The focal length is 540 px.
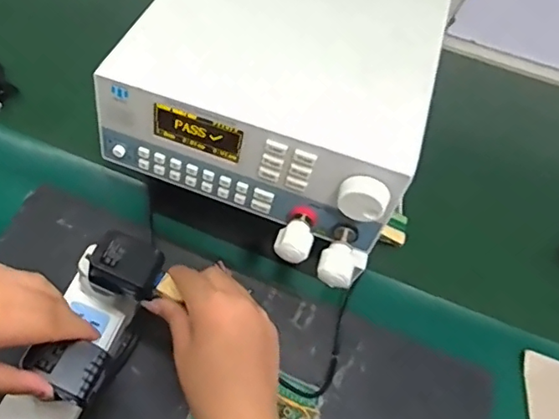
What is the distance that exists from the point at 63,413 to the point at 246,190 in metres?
0.204

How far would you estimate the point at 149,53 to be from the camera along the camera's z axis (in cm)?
38.5

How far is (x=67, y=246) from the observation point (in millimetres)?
476

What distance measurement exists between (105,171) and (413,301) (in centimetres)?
31.5

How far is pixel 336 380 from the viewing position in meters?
0.474

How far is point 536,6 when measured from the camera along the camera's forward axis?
918 mm

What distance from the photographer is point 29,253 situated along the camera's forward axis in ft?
1.526

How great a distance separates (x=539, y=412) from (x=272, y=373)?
283 millimetres

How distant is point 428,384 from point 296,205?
0.212 metres

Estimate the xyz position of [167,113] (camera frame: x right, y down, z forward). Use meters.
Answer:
(-0.077, -0.066, 0.362)

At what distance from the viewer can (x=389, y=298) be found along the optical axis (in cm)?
52.2

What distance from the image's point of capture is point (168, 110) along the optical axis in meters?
0.355

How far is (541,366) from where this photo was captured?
53.8 centimetres

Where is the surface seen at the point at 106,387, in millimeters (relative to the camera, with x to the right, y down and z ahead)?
(-138, 141, 420)

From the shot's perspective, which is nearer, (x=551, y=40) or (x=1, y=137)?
(x=1, y=137)

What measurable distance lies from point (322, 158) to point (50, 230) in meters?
0.276

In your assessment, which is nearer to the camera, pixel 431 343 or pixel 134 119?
pixel 134 119

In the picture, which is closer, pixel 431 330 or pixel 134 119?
pixel 134 119

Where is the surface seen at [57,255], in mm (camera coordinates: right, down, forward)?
(-203, 43, 471)

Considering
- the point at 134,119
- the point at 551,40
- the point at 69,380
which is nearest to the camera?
the point at 69,380

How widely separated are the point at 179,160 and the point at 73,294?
5.63 inches

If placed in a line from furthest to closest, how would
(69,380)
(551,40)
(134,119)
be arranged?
(551,40) > (134,119) > (69,380)

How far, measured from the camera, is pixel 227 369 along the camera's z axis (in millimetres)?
325
